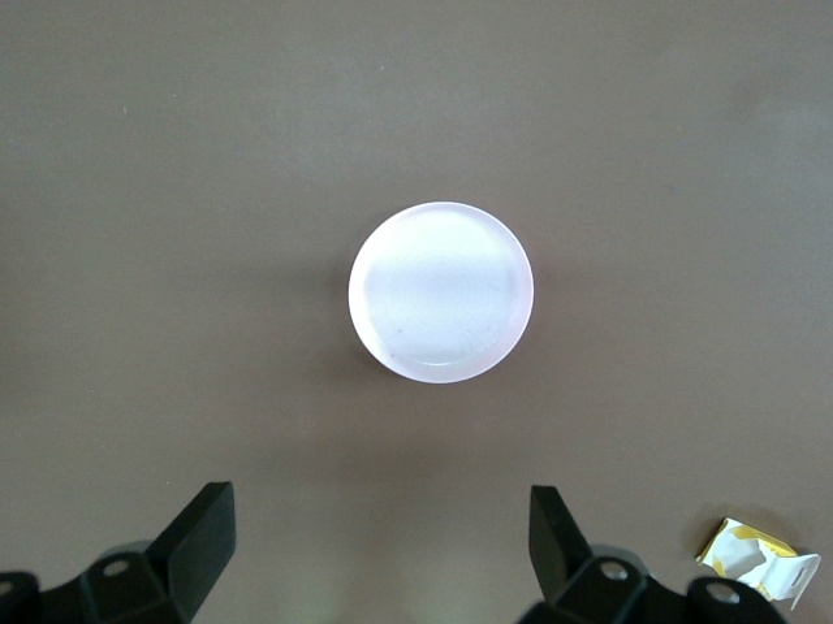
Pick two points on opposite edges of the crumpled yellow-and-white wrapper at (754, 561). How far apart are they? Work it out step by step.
True span: about 13.8 cm
Opposite edges: (709, 542), (809, 584)
Span in the image = sqrt((809 - 709)^2 + (584 - 542)^2) = 108 px
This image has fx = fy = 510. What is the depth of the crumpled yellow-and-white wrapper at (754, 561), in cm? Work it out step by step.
Depth = focal length * true span / span in the image = 510 * 13.8 / 108 = 65.2 cm
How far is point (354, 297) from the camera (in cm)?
50.7
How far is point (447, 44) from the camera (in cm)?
46.7
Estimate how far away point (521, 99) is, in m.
0.482
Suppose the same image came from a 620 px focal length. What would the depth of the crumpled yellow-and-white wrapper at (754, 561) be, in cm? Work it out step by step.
Depth = focal length * true span / span in the image = 620 * 13.8 / 108 = 79.2 cm
